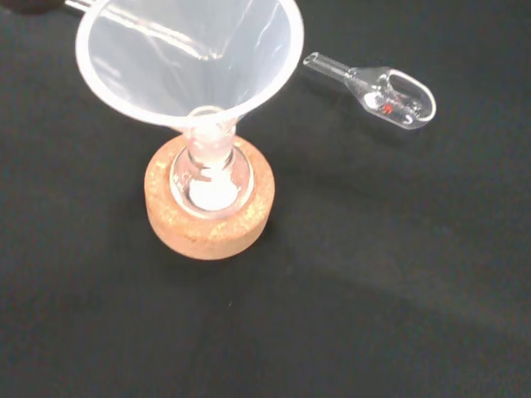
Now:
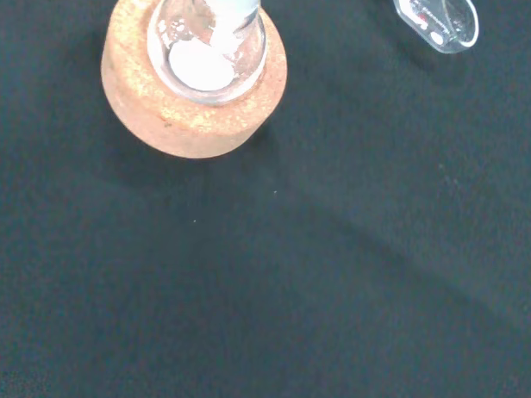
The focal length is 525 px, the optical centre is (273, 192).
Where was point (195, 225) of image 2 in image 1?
[230, 307]
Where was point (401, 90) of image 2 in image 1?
[380, 167]
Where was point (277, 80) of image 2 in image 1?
[267, 189]
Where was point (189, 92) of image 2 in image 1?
[207, 214]
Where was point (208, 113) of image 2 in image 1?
[219, 225]
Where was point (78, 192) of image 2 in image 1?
[144, 301]
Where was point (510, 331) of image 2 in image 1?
[521, 346]
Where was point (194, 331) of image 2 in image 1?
[241, 387]
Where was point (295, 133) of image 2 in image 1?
[296, 222]
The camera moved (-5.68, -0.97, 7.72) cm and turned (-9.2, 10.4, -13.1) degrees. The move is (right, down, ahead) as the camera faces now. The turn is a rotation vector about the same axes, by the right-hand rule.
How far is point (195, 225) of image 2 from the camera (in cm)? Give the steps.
In image 1: (230, 307)
Lens distortion: small
Without the rotation = (230, 307) rotated by (9.2, -10.4, 13.1) degrees = (118, 200)
Parallax in x = 118 − 195 = -77 px
Pixels from centre = 118 − 273 = -155 px
Depth = (focal length × move right − pixels from centre × move ahead) / parallax = (525 × (-5.68) − (-155) × 7.72) / (-77) = (-2982 − (-1196.6)) / (-77) = -1785.4 / (-77) = 23.2 cm
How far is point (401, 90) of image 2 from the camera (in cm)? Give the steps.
In image 1: (380, 167)
Lens distortion: small
Without the rotation = (380, 167) rotated by (9.2, -10.4, 13.1) degrees = (297, 97)
Parallax in x = 297 − 401 = -104 px
Pixels from centre = 297 − 273 = 24 px
Depth = (focal length × move right − pixels from centre × move ahead) / parallax = (525 × (-5.68) − 24 × 7.72) / (-104) = (-2982 − 185.28) / (-104) = -3167.28 / (-104) = 30.5 cm
